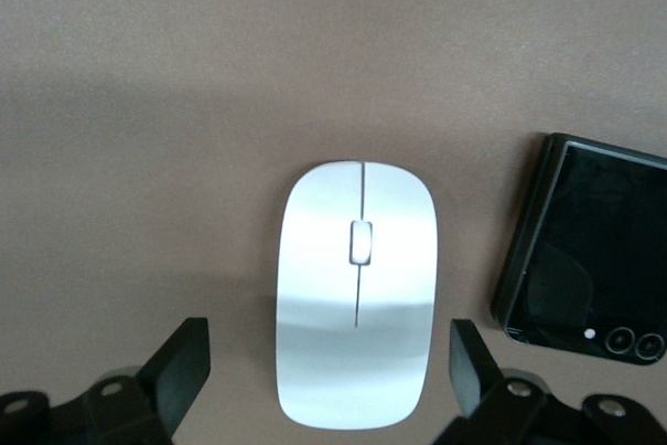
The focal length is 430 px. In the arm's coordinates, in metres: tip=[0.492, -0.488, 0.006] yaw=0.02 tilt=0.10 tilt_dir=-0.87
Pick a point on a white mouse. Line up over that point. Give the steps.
White mouse: pixel (354, 290)
Where the gripper would land: (329, 346)
Gap right in the image ≈ 0.010 m
Gap up in the image ≈ 0.028 m
Image right, in the arm's axes = (cos(yaw), sin(yaw)) = (cos(0.02), sin(0.02)) = (1.000, 0.020)
Image up, in the arm's axes = (-sin(yaw), cos(yaw)) = (-0.020, 1.000)
Move = gap right × image right + gap up × image up = 0.010 × (1.000, 0.020) + 0.028 × (-0.020, 1.000) = (0.009, 0.028) m
Goal = tip + move = (0.492, -0.488) + (0.009, 0.028) = (0.501, -0.460) m
Distance to move = √(0.009² + 0.028²) = 0.029 m
Lined up already (within 0.02 m)? 0.029 ≥ 0.02, so no
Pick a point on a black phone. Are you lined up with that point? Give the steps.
Black phone: pixel (603, 246)
Where the gripper would land: (329, 346)
Gap right in the image ≈ 0.107 m
Gap up in the image ≈ 0.036 m
Image right, in the arm's axes = (cos(yaw), sin(yaw)) = (cos(0.02), sin(0.02)) = (1.000, 0.020)
Image up, in the arm's axes = (-sin(yaw), cos(yaw)) = (-0.020, 1.000)
Move = gap right × image right + gap up × image up = 0.107 × (1.000, 0.020) + 0.036 × (-0.020, 1.000) = (0.106, 0.038) m
Goal = tip + move = (0.492, -0.488) + (0.106, 0.038) = (0.598, -0.450) m
Distance to move = √(0.106² + 0.038²) = 0.113 m
Lined up (within 0.02 m)? 0.113 ≥ 0.02, so no
